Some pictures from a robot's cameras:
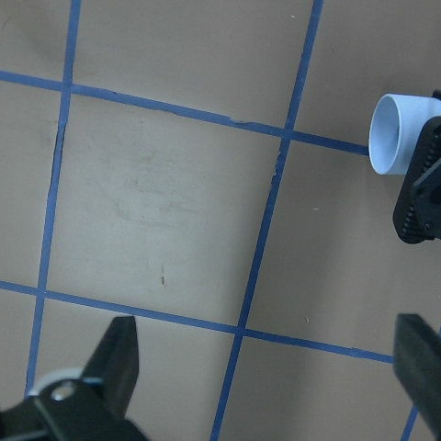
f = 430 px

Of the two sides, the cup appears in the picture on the right.
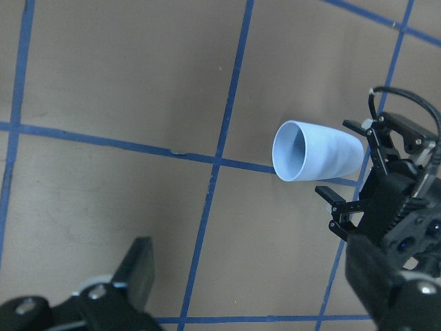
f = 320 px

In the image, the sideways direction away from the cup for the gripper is left.
